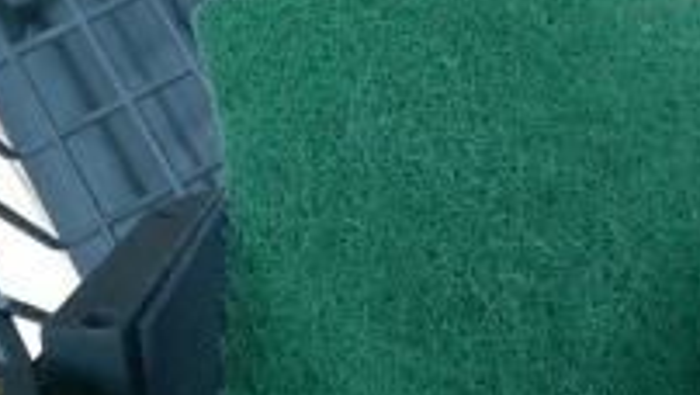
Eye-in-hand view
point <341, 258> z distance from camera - 7.9 cm
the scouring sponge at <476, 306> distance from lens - 7.7 cm
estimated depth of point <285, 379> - 7.8 cm
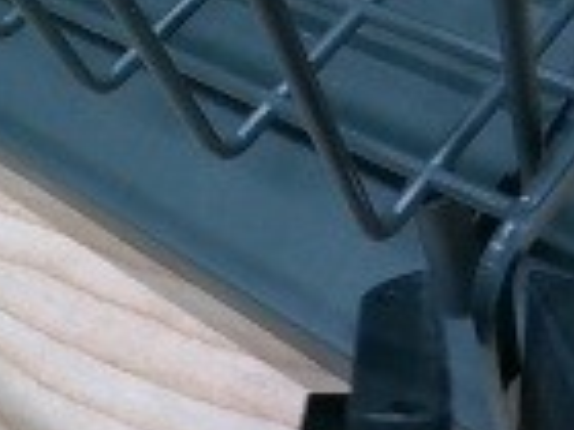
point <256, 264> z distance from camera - 14.4 cm
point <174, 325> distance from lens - 16.6 cm
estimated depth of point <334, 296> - 13.3 cm
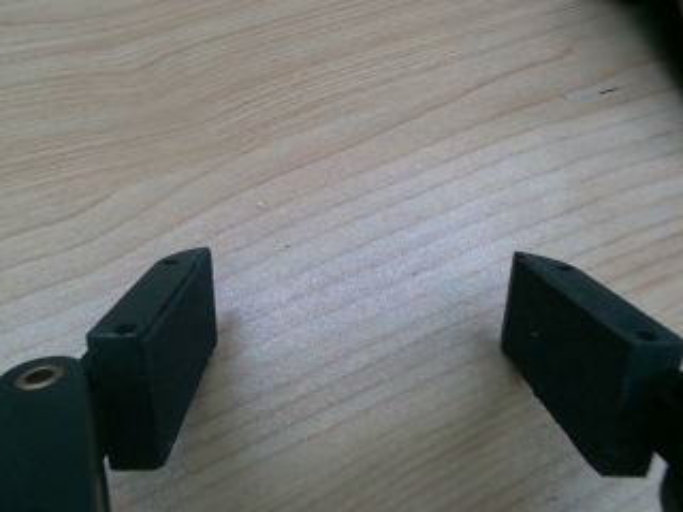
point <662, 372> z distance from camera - 6.4 cm
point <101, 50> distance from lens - 15.1 cm
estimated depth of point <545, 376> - 8.2 cm
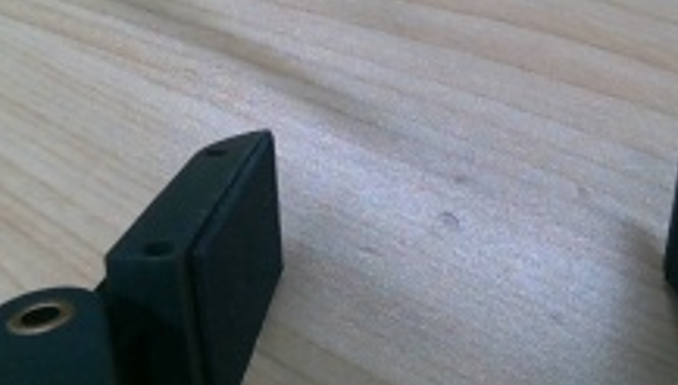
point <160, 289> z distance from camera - 6.9 cm
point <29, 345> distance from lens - 6.4 cm
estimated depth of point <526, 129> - 11.5 cm
